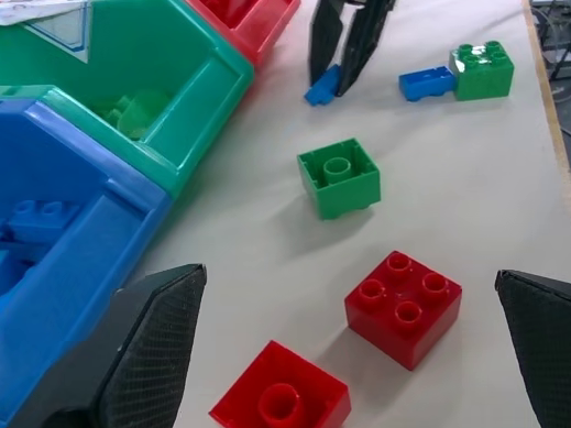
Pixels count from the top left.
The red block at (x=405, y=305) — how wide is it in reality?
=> ~1.4in
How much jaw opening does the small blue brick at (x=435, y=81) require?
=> ~0.7in
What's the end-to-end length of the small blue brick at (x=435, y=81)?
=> ~1.3in
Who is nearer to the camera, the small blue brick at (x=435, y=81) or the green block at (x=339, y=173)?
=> the green block
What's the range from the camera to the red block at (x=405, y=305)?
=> ~6.1in
